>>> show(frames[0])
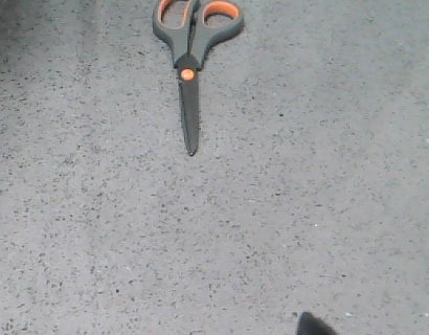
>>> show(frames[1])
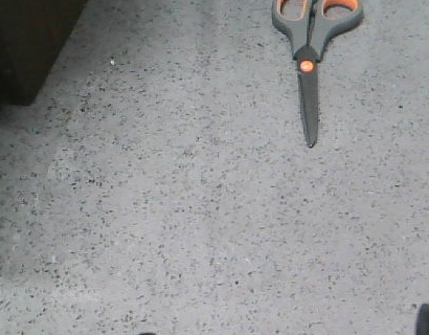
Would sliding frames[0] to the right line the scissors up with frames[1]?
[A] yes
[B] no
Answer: [A]
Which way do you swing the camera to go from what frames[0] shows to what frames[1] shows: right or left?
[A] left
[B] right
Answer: [A]
